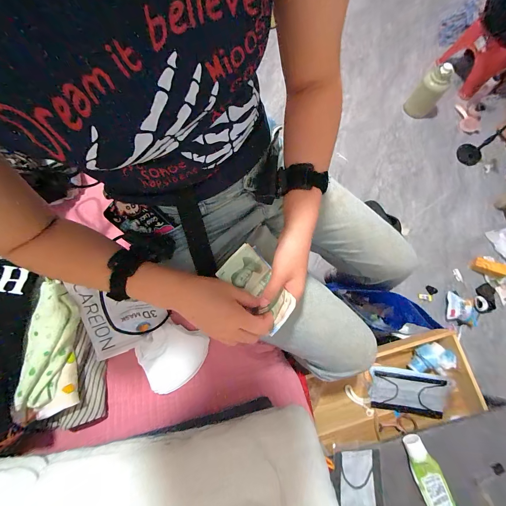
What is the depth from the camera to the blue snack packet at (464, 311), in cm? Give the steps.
Opposite edges: (457, 294), (457, 325)
True size across the line of sight ≈ 11.8 cm
Apparent size = 325 − 294 = 31 px
Focal length ≈ 250 px
Distance from the camera = focal length × true size / apparent size = 250 × 11.8 / 31 = 95.2 cm
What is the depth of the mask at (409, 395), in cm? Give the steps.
Opposite edges: (369, 384), (447, 398)
True size across the line of sight ≈ 19.5 cm
Apparent size = √((447 − 369)² + (398 − 384)²) = 79 px
Distance from the camera = focal length × true size / apparent size = 250 × 19.5 / 79 = 61.7 cm
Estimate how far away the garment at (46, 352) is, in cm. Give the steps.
Opposite edges: (54, 280), (25, 425)
True size across the line of sight ≈ 25.2 cm
Apparent size = √((54 − 25)² + (425 − 280)²) = 148 px
Distance from the camera = focal length × true size / apparent size = 250 × 25.2 / 148 = 42.6 cm
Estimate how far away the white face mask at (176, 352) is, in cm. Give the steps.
Opposite edges: (147, 379), (208, 337)
True size across the line of sight ≈ 13.6 cm
Apparent size = √((208 − 147)² + (379 − 337)²) = 74 px
Distance from the camera = focal length × true size / apparent size = 250 × 13.6 / 74 = 45.9 cm
